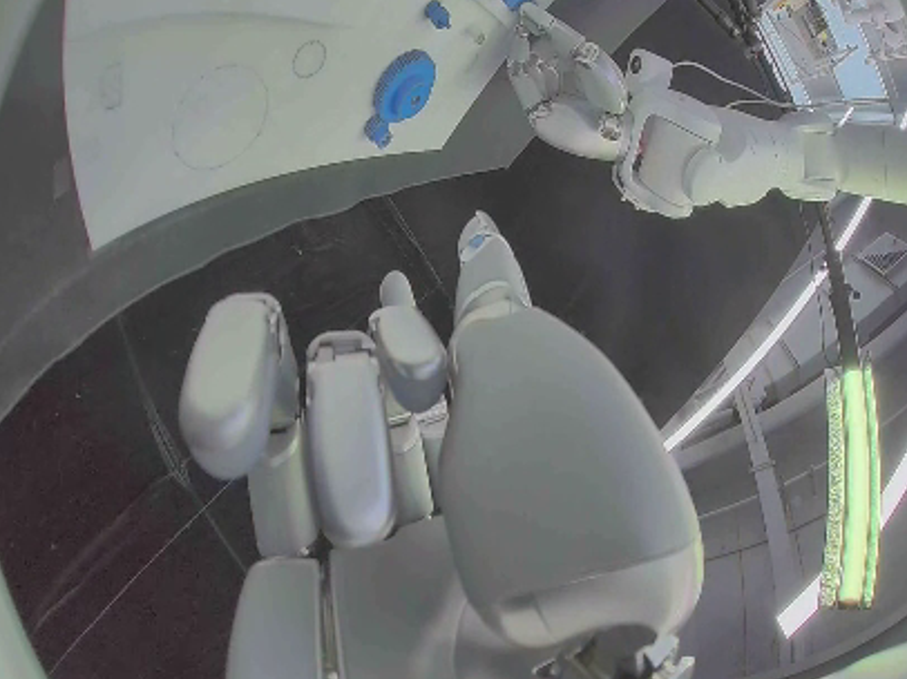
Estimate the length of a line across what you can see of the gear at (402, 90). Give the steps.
Real size ≈ 5.4 cm
Edges: (389, 118), (422, 52)
Apparent size = √((422 - 389)² + (118 - 52)²) = 74 px
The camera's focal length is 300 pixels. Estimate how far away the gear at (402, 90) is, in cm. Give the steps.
Distance from the camera = focal length · real size / apparent size = 300 · 5.4 / 74 = 21.9 cm
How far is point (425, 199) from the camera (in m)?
1.010
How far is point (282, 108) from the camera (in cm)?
15.6
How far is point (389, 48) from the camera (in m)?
0.187
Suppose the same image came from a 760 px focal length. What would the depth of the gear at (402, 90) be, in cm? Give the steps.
Distance from the camera = focal length · real size / apparent size = 760 · 5.4 / 74 = 55.5 cm
